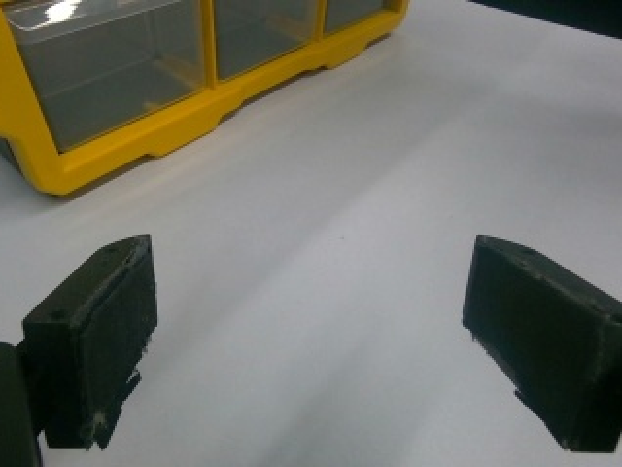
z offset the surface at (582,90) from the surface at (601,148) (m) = 0.065
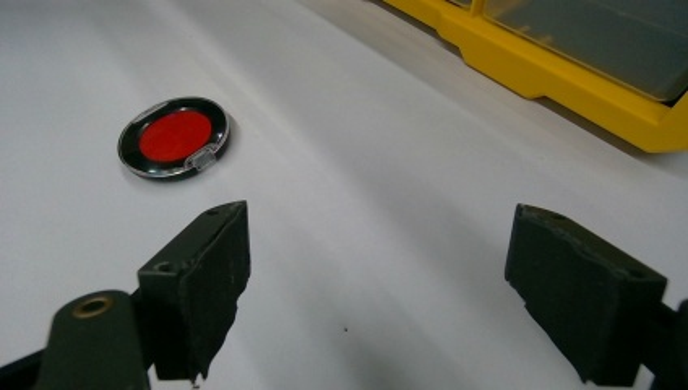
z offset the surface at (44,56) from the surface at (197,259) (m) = 0.215
